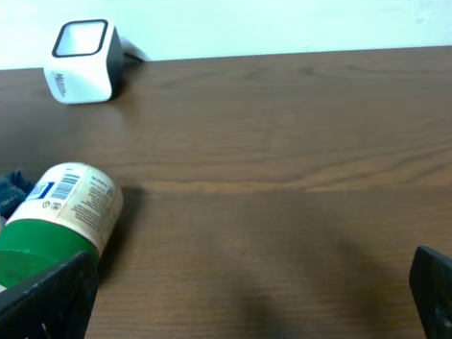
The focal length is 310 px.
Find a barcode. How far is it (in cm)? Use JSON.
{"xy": [63, 189], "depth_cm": 21.8}
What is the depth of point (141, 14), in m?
0.51
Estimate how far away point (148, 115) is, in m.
0.42
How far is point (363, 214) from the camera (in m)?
0.27
